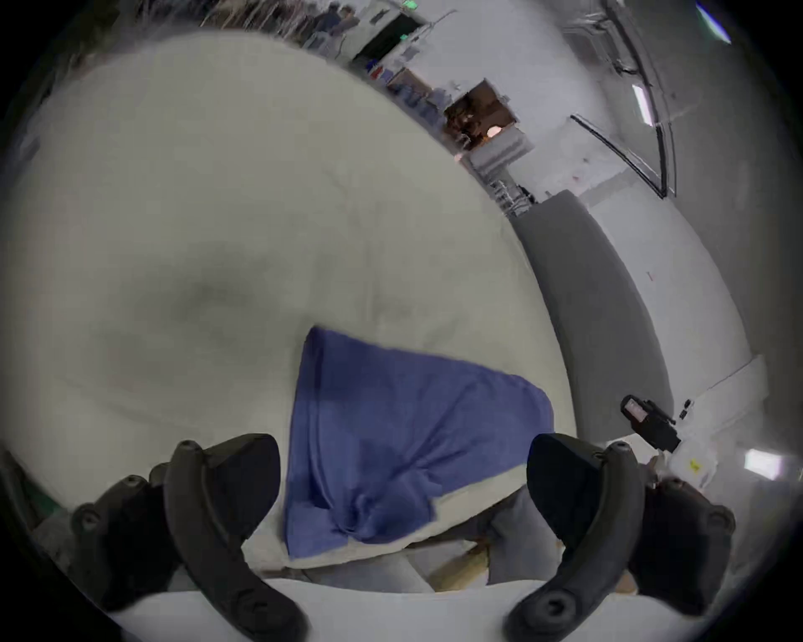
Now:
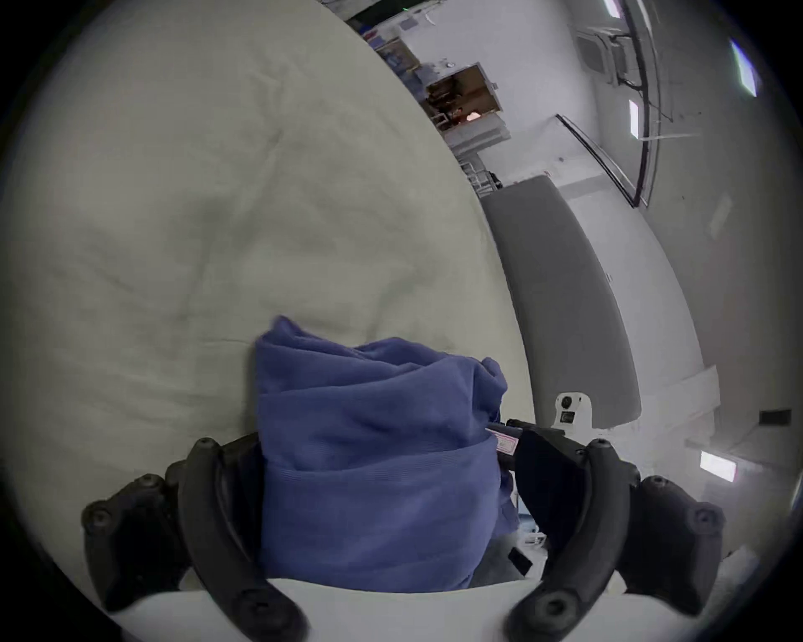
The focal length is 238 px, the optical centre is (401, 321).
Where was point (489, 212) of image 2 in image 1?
[522, 234]
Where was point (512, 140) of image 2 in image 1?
[536, 149]
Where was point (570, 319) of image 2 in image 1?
[603, 329]
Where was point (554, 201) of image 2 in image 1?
[579, 215]
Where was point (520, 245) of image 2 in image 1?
[552, 263]
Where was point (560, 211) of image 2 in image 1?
[585, 225]
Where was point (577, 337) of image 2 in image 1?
[611, 345]
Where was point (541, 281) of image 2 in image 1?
[574, 296]
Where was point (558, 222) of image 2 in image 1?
[584, 237]
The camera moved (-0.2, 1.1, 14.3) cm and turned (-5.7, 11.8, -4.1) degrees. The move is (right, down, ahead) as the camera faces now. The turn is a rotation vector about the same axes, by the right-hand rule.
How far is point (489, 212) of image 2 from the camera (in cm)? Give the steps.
Same point in image 1: (522, 234)
Lens distortion: too large to triangulate
Estimated depth ≈ 131.8 cm
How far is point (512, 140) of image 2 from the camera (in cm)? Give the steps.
Same point in image 1: (536, 149)
Lens distortion: too large to triangulate
Estimated depth ≈ 548.1 cm
